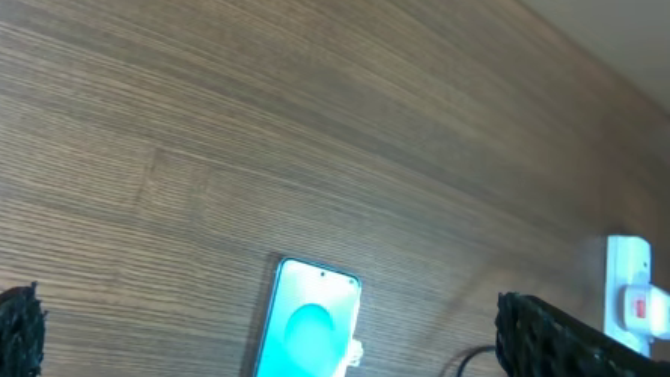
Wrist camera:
Prompt: How far sideways must you move the gripper to be aligned with the phone?
Response: 2.4 cm right

Prompt: From the fingertips, how far forward (along the gripper axis) is the phone?
Response: approximately 18.0 cm

